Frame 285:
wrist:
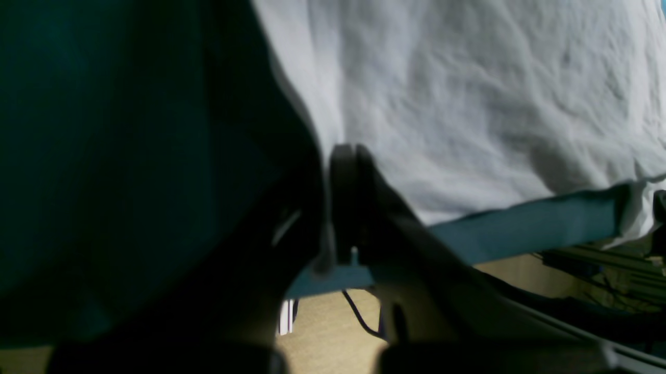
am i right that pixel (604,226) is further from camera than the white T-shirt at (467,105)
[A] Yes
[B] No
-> A
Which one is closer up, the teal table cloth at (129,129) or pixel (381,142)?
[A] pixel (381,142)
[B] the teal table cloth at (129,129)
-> B
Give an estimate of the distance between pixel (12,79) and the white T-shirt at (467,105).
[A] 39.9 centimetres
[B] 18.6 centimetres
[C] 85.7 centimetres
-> B
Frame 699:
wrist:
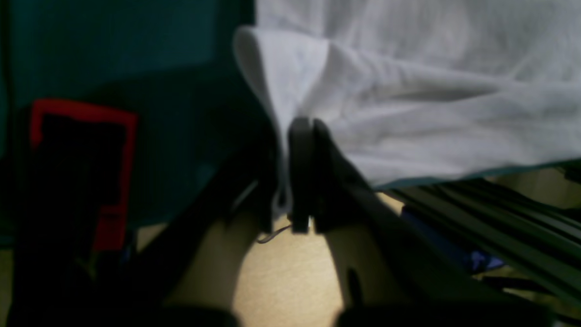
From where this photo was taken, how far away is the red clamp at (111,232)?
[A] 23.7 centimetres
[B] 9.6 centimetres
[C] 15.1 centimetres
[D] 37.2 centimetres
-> B
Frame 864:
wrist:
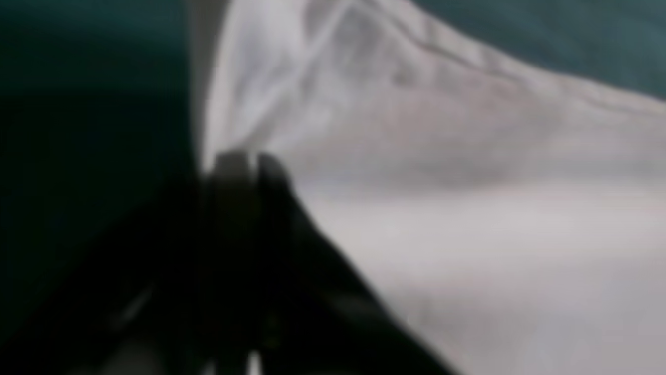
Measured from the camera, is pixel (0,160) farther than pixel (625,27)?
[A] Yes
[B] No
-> B
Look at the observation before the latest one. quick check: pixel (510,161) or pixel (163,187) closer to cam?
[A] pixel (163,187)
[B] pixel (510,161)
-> A
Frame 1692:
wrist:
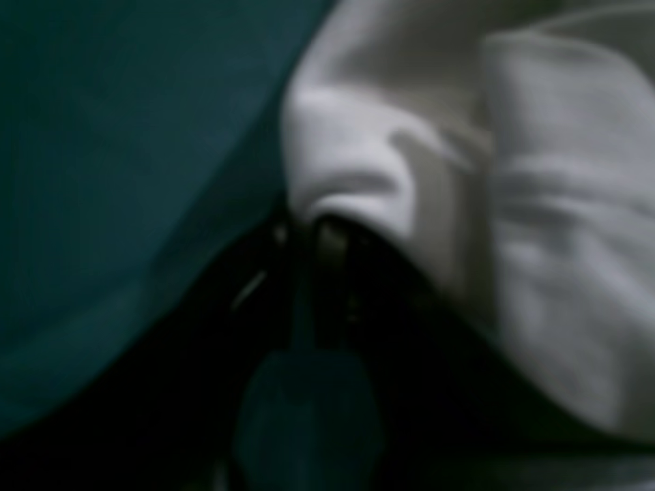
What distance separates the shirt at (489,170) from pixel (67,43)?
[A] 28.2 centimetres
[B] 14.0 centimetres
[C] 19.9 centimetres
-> B
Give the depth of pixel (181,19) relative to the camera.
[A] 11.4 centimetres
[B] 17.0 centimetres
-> A
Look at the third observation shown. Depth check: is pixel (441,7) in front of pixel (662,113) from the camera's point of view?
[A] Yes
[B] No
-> A
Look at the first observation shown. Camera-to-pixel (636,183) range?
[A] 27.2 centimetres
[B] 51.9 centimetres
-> A
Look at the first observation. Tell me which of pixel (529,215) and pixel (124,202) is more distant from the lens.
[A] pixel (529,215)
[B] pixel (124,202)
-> A
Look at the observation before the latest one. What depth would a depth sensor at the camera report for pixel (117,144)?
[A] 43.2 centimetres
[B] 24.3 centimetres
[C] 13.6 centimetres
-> C
